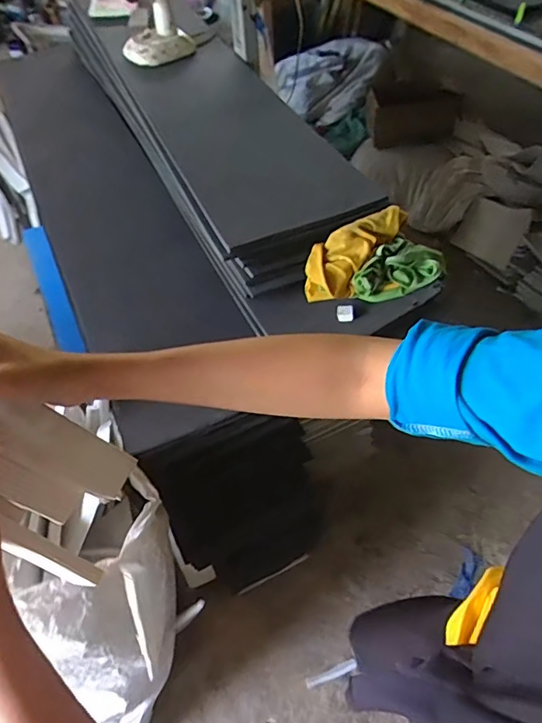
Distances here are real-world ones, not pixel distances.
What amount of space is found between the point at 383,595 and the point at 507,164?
1851 mm

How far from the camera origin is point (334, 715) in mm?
1093

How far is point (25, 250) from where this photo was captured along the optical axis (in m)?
2.050

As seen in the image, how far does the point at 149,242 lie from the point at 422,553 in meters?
1.033

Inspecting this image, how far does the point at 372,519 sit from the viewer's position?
1.336 meters

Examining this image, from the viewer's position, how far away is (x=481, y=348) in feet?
0.984

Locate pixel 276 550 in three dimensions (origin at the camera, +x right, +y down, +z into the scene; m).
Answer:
(0.015, 0.491, 1.315)

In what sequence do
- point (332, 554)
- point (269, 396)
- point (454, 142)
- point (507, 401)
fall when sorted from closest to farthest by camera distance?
1. point (507, 401)
2. point (269, 396)
3. point (332, 554)
4. point (454, 142)

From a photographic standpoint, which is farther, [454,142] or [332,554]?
[454,142]

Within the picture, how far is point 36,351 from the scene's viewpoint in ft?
1.205

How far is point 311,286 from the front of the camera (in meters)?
0.872

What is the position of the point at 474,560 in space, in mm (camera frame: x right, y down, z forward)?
(522, 511, 1303)

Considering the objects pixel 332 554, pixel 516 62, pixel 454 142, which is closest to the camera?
pixel 332 554

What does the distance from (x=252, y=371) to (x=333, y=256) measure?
1.689 ft

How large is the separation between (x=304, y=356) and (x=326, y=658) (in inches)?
43.92

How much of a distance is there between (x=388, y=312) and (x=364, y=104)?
2.019 metres

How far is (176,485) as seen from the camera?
1.243 m

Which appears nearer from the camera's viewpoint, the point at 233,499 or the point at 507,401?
the point at 507,401

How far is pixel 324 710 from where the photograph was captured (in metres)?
1.099

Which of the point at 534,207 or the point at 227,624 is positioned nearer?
the point at 227,624

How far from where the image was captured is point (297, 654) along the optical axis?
1.222m

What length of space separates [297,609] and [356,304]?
849 millimetres

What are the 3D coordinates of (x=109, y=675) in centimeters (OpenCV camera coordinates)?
(-28.2, 54.9, 88.8)
